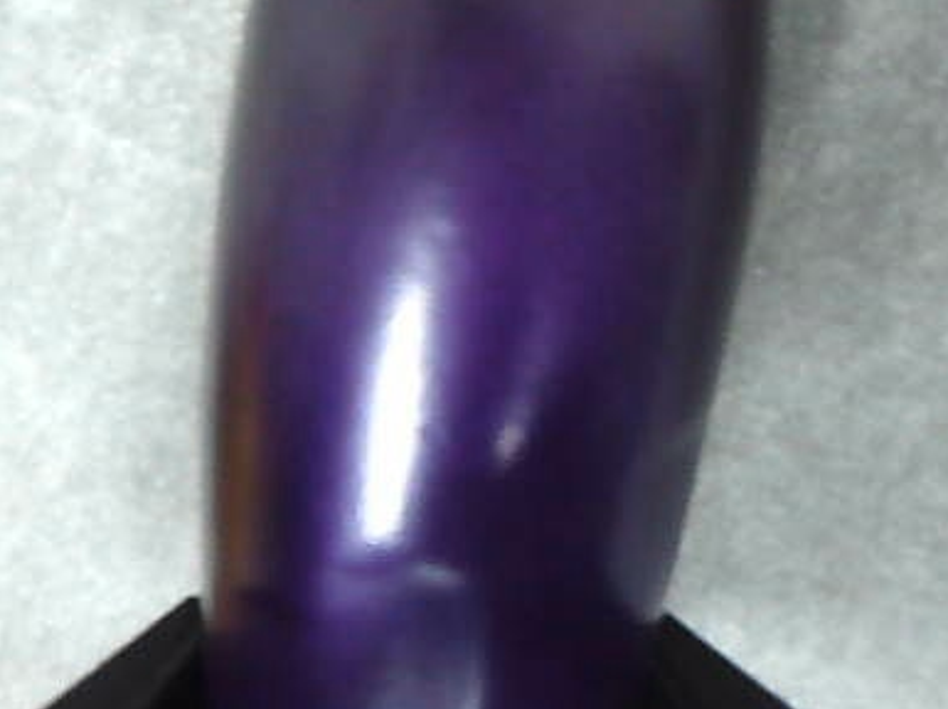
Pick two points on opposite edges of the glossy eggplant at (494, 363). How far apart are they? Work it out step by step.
Actual size ≈ 3.9 cm
Opposite edges: (219, 347), (715, 377)
Size in pixels = √((715 - 219)² + (377 - 347)²) = 497 px
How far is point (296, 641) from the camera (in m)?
0.085
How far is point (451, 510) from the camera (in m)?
0.079
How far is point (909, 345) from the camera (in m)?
0.122
